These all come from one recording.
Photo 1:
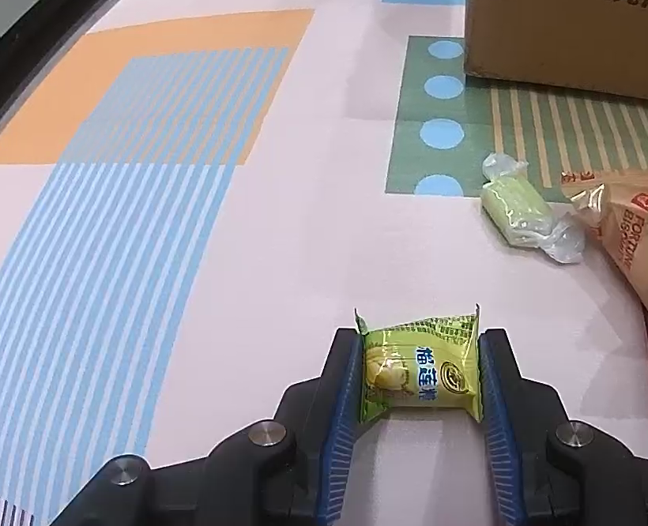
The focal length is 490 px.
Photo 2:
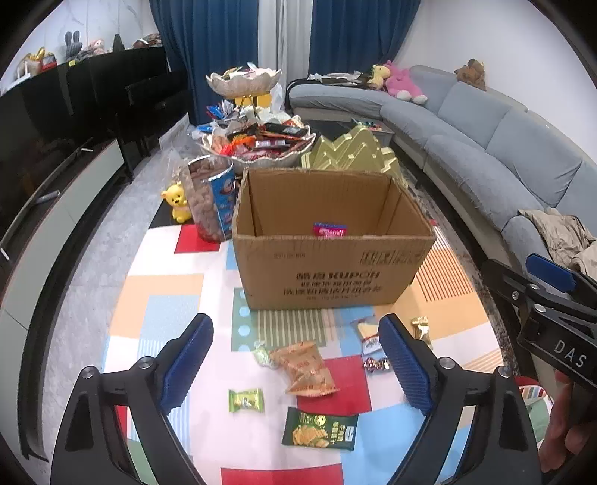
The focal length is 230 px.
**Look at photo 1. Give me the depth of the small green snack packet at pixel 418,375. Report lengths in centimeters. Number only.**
11.1

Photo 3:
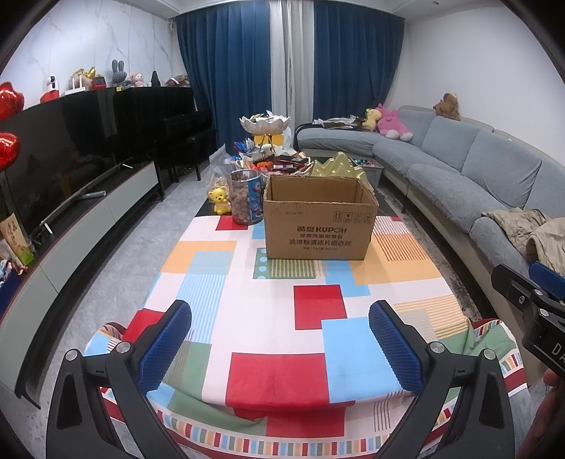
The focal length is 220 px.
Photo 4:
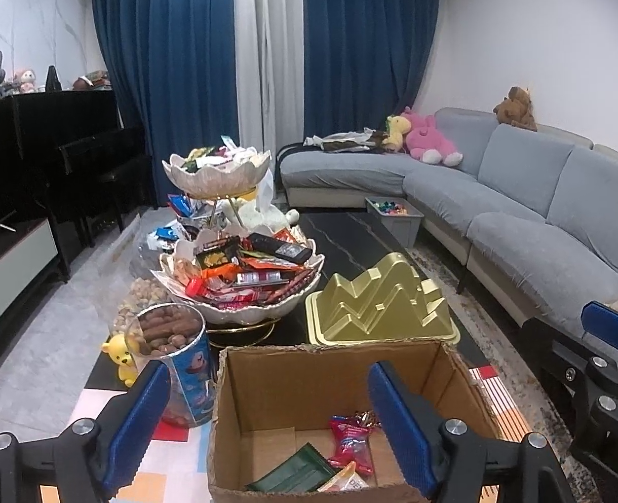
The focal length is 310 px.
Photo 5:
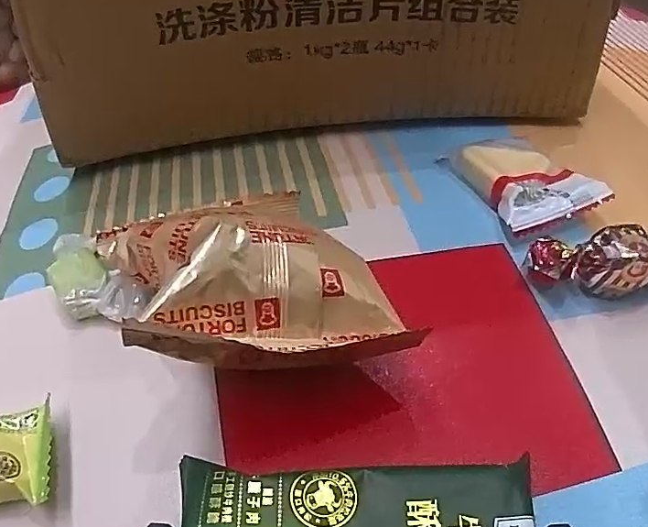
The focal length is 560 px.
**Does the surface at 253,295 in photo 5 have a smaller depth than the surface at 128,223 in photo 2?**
yes

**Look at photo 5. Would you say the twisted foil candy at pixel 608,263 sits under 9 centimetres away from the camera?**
no

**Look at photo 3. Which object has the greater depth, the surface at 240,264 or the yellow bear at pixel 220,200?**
yellow bear at pixel 220,200

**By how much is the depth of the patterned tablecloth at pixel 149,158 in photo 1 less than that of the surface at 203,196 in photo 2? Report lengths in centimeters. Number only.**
14.6

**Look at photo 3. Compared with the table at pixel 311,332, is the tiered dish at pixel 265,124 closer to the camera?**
no

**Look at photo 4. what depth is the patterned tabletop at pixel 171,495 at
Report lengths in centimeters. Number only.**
24.6

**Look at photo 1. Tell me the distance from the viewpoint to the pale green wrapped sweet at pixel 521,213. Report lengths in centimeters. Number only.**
14.3

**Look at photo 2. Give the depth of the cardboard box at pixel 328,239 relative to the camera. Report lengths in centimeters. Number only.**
22.2

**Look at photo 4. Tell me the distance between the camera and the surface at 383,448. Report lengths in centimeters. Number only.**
31.4

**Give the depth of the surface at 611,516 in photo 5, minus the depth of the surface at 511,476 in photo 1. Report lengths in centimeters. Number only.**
4.0

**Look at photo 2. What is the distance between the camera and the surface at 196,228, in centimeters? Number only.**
44.8

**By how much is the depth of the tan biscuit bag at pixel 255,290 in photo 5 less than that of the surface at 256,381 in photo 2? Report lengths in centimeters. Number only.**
14.2

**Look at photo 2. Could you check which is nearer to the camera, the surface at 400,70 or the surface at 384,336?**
surface at 384,336

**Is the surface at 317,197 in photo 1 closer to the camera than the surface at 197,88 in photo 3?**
yes

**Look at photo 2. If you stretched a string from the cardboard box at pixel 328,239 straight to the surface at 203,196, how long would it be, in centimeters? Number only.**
23.1

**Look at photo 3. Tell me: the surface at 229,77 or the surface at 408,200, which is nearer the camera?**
surface at 408,200

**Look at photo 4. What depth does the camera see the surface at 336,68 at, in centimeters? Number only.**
228.0

